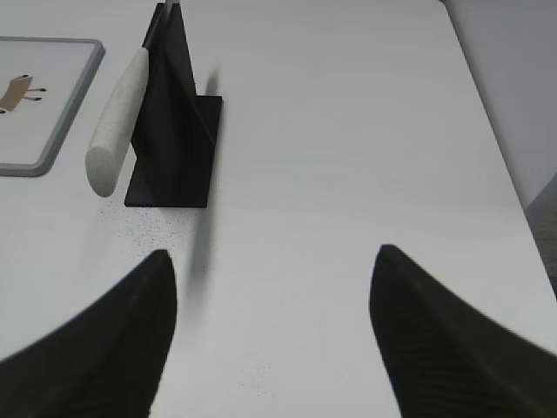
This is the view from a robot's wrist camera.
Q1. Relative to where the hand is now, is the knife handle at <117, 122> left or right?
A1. Left

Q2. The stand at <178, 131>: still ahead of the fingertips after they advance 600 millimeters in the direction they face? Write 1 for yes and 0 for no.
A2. 0

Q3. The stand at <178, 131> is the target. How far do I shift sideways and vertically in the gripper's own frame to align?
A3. 87 millimeters left and 41 millimeters down

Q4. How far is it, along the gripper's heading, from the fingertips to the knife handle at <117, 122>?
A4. Approx. 167 millimeters

